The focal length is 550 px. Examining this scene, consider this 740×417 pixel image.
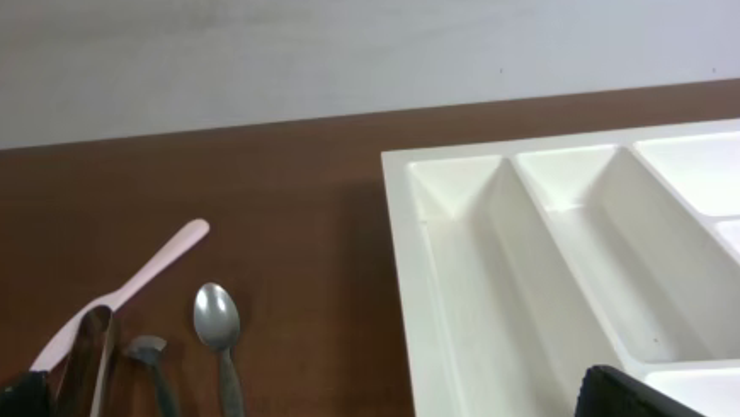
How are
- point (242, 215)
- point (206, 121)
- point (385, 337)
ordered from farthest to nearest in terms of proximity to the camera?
point (206, 121)
point (242, 215)
point (385, 337)

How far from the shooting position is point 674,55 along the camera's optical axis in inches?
23.23

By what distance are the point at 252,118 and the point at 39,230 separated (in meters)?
0.250

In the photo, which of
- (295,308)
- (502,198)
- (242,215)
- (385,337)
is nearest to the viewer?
(385,337)

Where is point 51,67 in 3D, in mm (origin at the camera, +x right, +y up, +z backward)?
(-350, 155, -574)

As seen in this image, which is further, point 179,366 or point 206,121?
point 206,121

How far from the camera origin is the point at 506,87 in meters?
0.603

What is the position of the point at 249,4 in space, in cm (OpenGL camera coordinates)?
(-12.3, 20.7, -54.8)

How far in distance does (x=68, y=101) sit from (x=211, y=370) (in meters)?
0.429

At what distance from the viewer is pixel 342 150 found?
54.4cm

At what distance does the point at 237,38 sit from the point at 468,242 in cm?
33.1

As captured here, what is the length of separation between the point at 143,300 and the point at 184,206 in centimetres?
12.1

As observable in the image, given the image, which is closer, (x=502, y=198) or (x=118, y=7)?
(x=502, y=198)

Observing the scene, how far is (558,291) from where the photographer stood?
316 millimetres

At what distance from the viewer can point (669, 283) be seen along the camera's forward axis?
0.349 meters

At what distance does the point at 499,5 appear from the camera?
559 mm

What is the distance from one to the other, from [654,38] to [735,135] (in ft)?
0.693

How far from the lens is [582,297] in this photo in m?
0.288

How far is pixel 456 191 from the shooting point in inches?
16.53

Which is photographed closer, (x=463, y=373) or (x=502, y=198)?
(x=463, y=373)

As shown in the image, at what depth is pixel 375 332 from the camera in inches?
13.22

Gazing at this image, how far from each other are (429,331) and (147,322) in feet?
0.651

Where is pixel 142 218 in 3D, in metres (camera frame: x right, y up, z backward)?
(-0.199, -0.009, -0.466)
